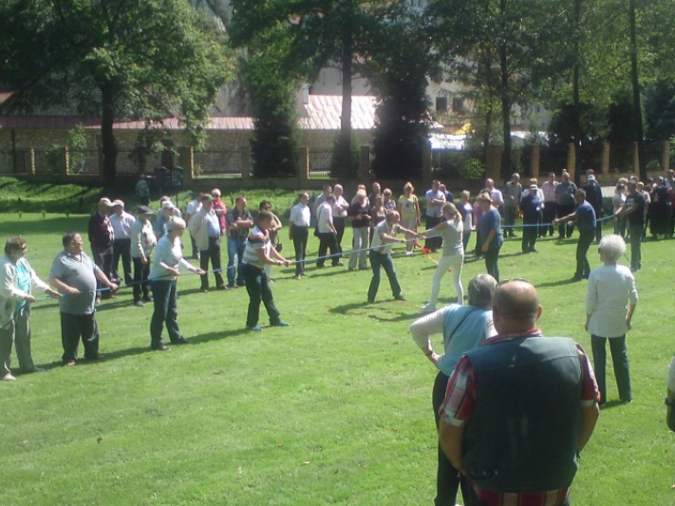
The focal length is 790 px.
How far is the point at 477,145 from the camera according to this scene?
139 ft

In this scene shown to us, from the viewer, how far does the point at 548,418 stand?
359cm

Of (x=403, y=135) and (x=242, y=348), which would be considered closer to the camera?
(x=242, y=348)

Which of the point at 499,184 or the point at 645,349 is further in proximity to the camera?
the point at 499,184

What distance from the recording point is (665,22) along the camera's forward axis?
35.1m

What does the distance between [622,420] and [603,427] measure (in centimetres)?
30

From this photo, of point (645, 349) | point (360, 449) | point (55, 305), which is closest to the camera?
point (360, 449)

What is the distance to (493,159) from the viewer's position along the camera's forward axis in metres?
38.0

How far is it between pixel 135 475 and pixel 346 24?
3037 cm

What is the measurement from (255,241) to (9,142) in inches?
1869

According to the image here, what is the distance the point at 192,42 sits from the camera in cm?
3825

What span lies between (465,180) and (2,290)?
31.2 metres

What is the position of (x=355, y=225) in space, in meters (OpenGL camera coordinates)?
(0.43, 0.66, -18.93)

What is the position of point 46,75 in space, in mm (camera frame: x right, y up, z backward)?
(-13943, 8496, -38270)

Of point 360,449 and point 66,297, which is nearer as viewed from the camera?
point 360,449

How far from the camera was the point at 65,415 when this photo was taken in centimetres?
868

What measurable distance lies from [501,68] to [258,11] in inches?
446

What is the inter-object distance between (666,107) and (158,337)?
48.0 metres

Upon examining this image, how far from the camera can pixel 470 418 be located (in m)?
3.63

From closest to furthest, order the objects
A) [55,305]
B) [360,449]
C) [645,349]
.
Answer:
[360,449] → [645,349] → [55,305]

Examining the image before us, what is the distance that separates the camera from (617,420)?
25.3 feet

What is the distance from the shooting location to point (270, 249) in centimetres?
1273

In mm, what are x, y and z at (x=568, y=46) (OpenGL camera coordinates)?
(9713, 8714, -33210)
